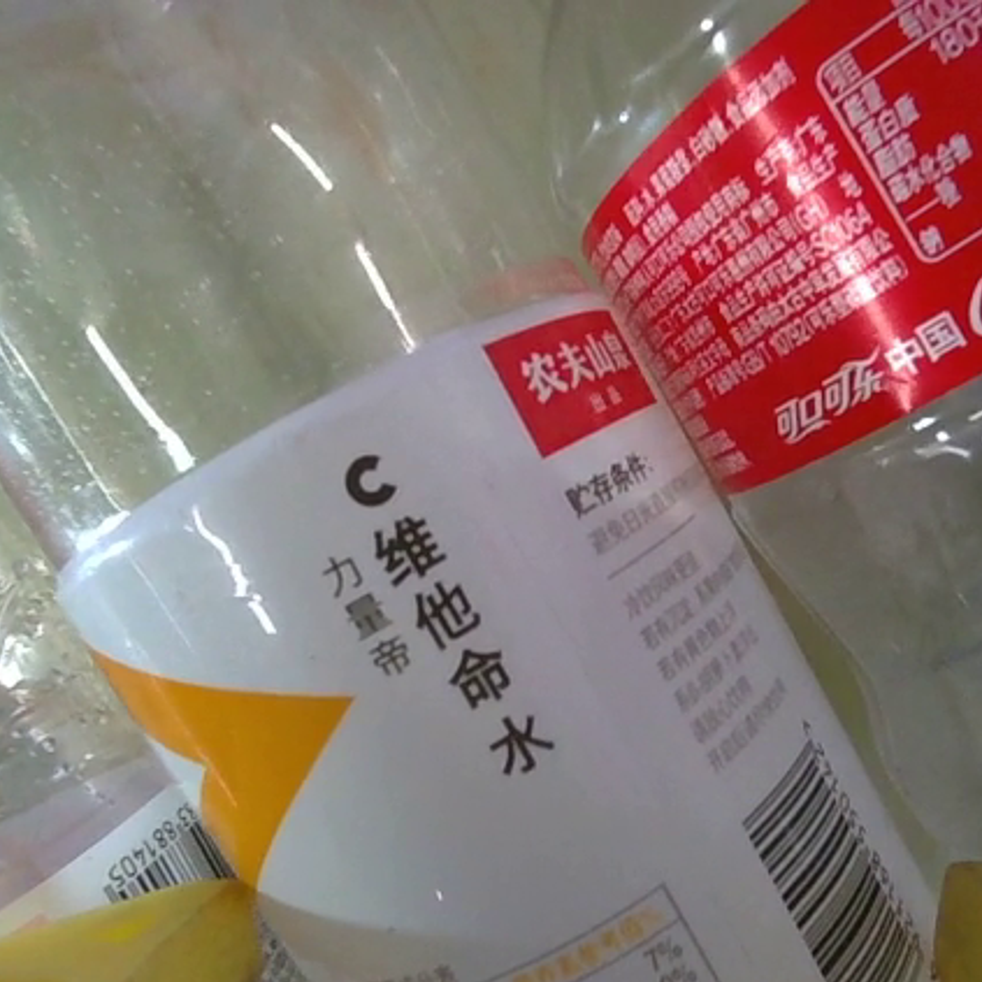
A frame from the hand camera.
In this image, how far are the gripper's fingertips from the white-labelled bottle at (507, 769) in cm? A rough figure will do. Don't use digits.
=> Three centimetres
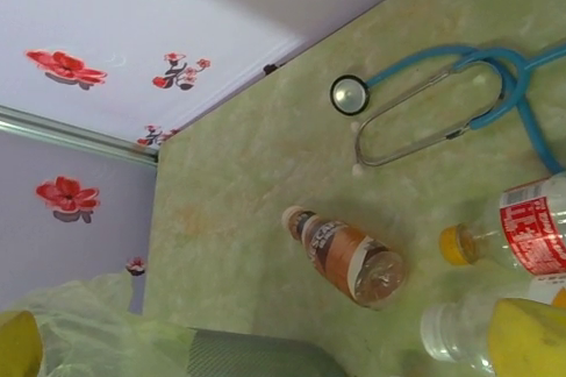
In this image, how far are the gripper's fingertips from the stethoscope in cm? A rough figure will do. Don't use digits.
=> Thirty-six centimetres
